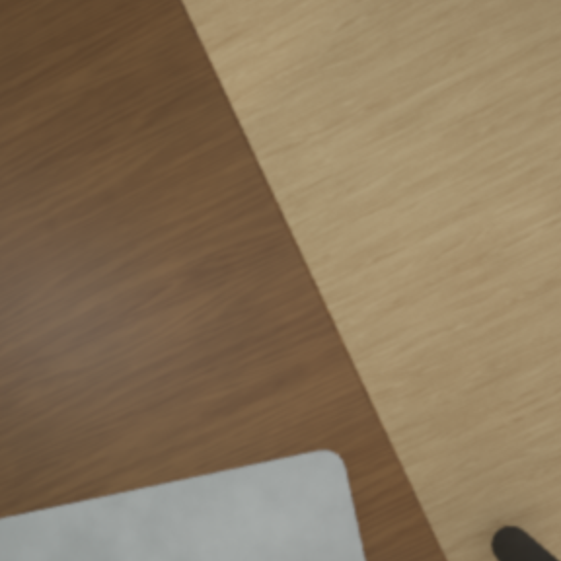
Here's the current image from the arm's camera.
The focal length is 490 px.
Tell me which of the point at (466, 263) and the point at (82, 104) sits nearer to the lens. The point at (82, 104).
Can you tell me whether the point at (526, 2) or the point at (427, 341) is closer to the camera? The point at (427, 341).
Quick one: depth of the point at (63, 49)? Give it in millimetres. 367 mm.
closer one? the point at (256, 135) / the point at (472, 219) The point at (472, 219).
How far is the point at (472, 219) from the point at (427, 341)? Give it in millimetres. 311 mm.
